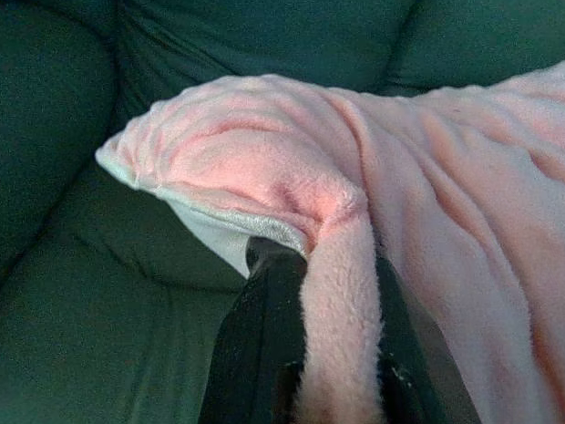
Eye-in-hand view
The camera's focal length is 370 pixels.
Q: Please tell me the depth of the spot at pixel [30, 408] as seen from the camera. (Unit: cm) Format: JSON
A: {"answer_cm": 34.8}
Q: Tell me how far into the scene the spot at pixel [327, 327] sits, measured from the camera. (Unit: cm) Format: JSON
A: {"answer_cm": 6.0}
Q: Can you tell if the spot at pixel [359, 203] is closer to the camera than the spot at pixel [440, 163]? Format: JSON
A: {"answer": true}
